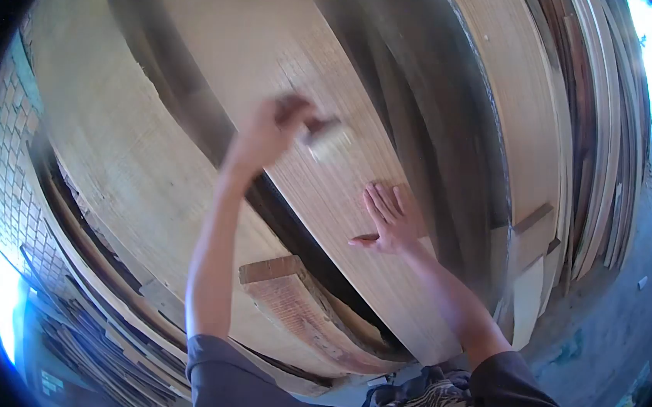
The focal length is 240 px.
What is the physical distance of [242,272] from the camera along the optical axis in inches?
23.20

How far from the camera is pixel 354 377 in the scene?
1.22 meters

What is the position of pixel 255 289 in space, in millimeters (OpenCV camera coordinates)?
(-184, 222, 570)

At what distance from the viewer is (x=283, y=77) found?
36.4cm

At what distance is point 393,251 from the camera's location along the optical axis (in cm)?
50.0

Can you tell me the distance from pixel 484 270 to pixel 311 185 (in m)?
0.81

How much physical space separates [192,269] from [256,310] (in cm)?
42.7

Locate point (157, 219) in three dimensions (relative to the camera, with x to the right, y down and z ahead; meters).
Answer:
(-0.439, 0.043, 0.505)

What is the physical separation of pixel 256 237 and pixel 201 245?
0.29 meters

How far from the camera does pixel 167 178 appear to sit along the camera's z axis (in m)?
0.45

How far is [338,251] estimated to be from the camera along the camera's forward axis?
1.783 ft

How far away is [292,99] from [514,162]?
52.0 cm

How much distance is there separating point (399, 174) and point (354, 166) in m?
0.10

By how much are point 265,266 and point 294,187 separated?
0.826ft

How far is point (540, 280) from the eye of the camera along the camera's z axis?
58.8 centimetres

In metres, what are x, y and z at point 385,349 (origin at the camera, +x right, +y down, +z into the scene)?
(0.282, 0.728, 0.990)

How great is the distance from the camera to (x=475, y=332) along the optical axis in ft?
0.93

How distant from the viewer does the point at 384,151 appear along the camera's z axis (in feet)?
1.46
